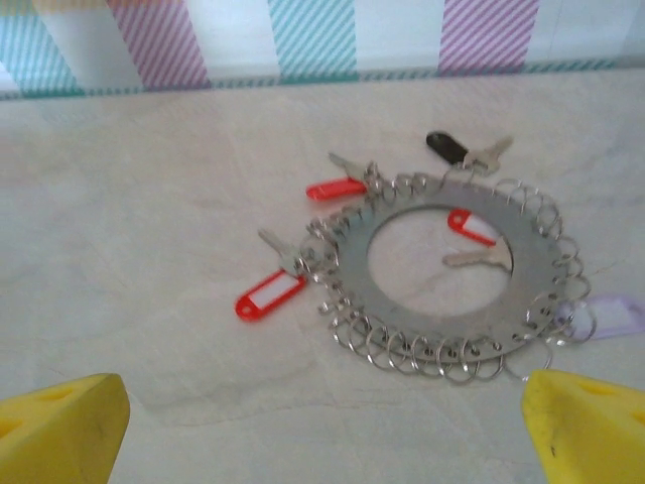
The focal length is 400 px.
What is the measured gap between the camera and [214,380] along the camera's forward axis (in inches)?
8.23

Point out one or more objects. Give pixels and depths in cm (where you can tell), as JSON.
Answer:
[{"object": "keys", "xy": [270, 294], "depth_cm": 24.0}, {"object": "keyring", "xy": [443, 264]}, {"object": "pale tag", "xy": [617, 316], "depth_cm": 20.7}]

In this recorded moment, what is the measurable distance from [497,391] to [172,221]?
0.24 meters

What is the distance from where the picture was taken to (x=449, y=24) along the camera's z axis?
15.48 inches

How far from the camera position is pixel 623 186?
0.27 meters

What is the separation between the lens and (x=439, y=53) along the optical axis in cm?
41.5

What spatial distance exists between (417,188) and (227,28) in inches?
11.32

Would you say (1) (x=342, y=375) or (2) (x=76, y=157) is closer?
(1) (x=342, y=375)

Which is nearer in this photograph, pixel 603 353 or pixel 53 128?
pixel 603 353

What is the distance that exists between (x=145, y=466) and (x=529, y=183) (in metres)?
0.29

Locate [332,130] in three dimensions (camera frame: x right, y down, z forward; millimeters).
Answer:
(13, -101, 354)

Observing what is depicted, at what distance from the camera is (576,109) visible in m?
0.33

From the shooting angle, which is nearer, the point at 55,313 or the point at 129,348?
the point at 129,348

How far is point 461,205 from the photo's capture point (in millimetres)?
273

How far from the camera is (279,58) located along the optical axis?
43.8 centimetres

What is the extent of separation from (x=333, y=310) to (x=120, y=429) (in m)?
0.15

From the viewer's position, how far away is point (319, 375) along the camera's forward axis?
20.4cm

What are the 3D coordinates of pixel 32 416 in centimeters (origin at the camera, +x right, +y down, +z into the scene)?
(-5.1, 3.1, 7.1)
